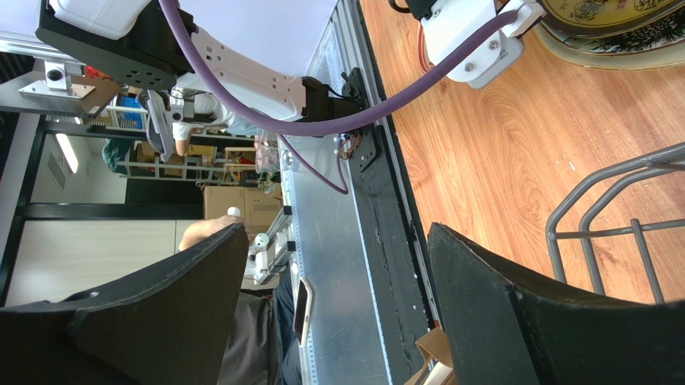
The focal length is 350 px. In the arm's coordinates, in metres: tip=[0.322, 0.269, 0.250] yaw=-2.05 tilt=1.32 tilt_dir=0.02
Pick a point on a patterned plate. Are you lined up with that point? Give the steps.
Patterned plate: pixel (660, 33)
Where the gripper would land if it went straight down: (541, 231)
Offset right in the image ≈ 0.048 m
Offset up in the image ≈ 0.123 m
Image right, in the arm's axes = (cos(yaw), sin(yaw)) = (cos(-2.05), sin(-2.05)) = (-0.461, -0.887)
Image up, in the arm's axes = (-sin(yaw), cos(yaw)) = (0.887, -0.461)
Move = offset right · image right + offset up · image up = 0.048 · (-0.461, -0.887) + 0.123 · (0.887, -0.461) = (0.087, -0.099) m
New position = tip + move = (0.322, 0.269) + (0.087, -0.099) = (0.409, 0.170) m
Distance to move = √(0.087² + (-0.099)²) = 0.132 m
Lined up (within 0.02 m)? 0.132 ≥ 0.02, so no
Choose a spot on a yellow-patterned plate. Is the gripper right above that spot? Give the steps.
Yellow-patterned plate: pixel (581, 17)
Where the gripper would land if it went straight down: (541, 231)
Offset right in the image ≈ 0.005 m
Offset up in the image ≈ 0.162 m
Image right, in the arm's axes = (cos(yaw), sin(yaw)) = (cos(-2.05), sin(-2.05)) = (-0.461, -0.887)
Image up, in the arm's axes = (-sin(yaw), cos(yaw)) = (0.887, -0.461)
Move = offset right · image right + offset up · image up = 0.005 · (-0.461, -0.887) + 0.162 · (0.887, -0.461) = (0.141, -0.079) m
New position = tip + move = (0.322, 0.269) + (0.141, -0.079) = (0.463, 0.190) m
Distance to move = √(0.141² + (-0.079)²) = 0.162 m
Lined up (within 0.02 m)? 0.162 ≥ 0.02, so no
